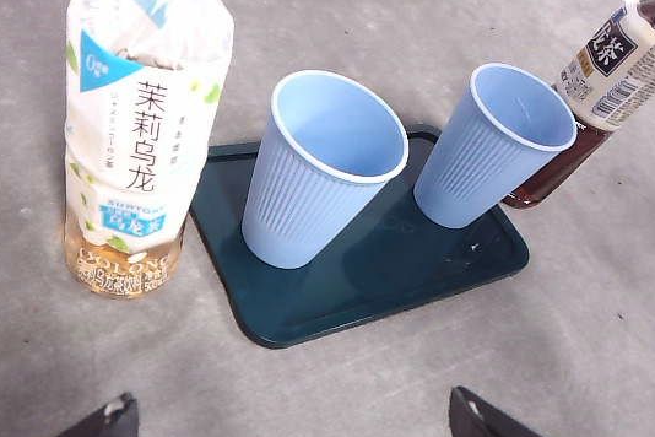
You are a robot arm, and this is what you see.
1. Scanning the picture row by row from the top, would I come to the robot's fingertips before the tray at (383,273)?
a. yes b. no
b
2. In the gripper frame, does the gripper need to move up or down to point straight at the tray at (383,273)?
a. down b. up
a
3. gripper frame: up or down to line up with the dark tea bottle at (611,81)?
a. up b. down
a
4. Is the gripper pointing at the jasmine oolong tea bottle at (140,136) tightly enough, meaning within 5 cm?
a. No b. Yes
a
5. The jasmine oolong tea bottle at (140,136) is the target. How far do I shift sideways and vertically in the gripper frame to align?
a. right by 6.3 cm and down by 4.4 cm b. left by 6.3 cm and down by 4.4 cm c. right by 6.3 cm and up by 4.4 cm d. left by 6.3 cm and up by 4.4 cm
d
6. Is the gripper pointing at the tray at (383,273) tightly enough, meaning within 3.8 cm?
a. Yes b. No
b
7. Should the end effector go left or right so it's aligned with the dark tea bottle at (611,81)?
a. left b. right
b
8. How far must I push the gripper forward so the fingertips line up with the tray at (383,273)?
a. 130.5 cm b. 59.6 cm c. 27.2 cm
c
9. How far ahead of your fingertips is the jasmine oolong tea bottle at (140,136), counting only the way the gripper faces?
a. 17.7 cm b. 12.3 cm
b
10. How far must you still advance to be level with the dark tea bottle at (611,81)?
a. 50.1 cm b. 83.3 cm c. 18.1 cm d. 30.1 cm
d
